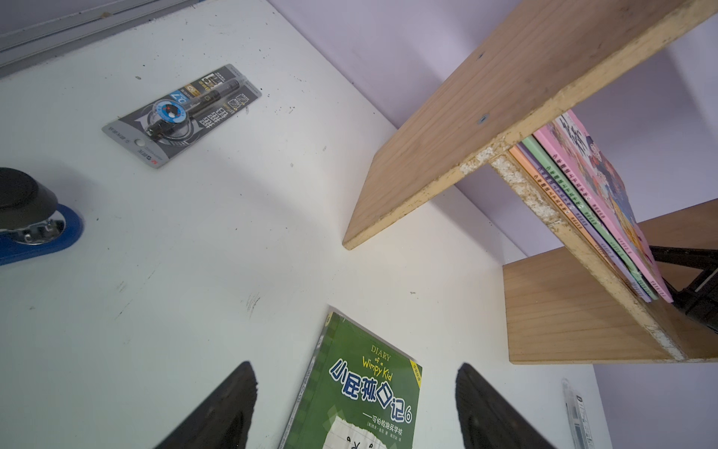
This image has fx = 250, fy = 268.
In this picture, how far from the camera is the green book near 532,144? Report lengths in inches. Use a full sentence.
Answer:
The distance between the camera and the green book near 532,144 comes out to 7.2 in.
gripper to the green book near 532,144: go left or go right? Use a full sentence.
Answer:
Compared with the jaws, the green book near 532,144 is off to the right.
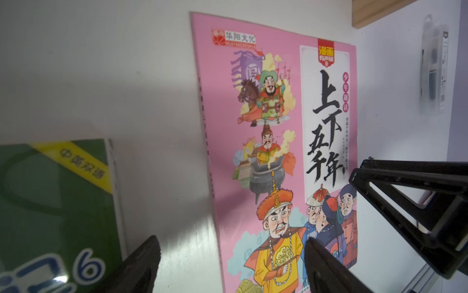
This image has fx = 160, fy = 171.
In this picture, how far from the camera is the pink cartoon book? Report lengths in inches. Use a full sentence.
Answer:
The distance between the camera and the pink cartoon book comes out to 5.2 in.
gripper to the pink cartoon book: go left or go right? Use a full sentence.
Answer:
Compared with the jaws, the pink cartoon book is off to the right.
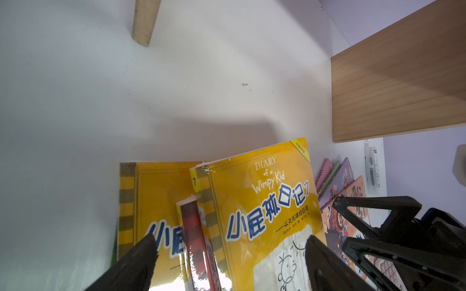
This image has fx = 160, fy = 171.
In this picture, how far from the camera is the yellow book near 258,202? Report lengths in inches. Use a full sentence.
Answer:
The distance between the camera and the yellow book near 258,202 comes out to 5.6 in.
gripper to the yellow book near 258,202: go left or go right? Use a full sentence.
Answer:
Compared with the jaws, the yellow book near 258,202 is off to the right.
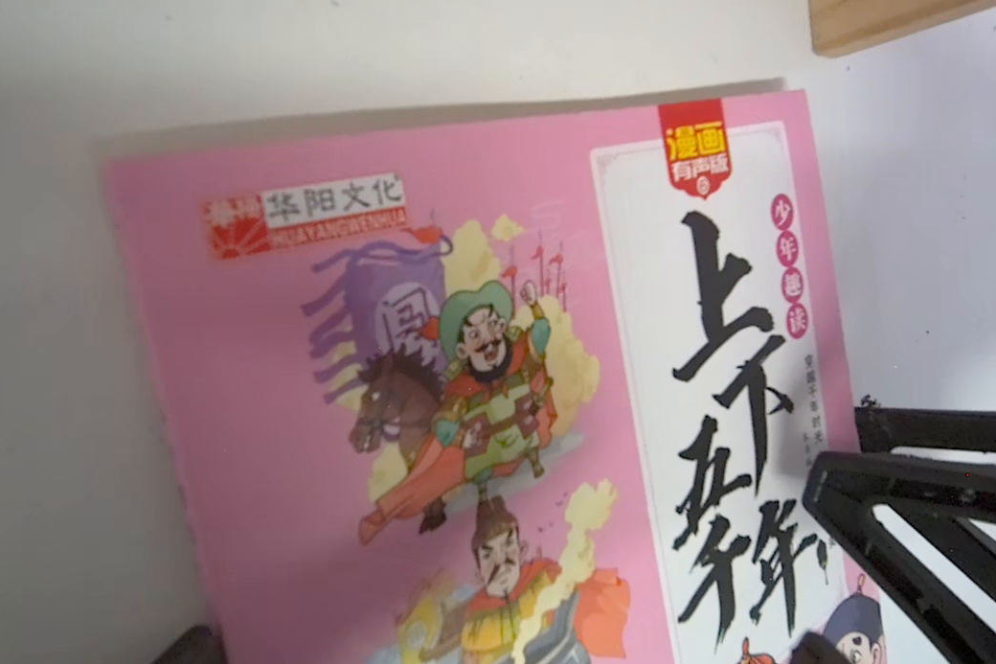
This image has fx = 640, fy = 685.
In this picture, how far from the camera is the pink cartoon book? Report lengths in inches. Use a full sentence.
Answer:
The distance between the camera and the pink cartoon book comes out to 4.8 in.
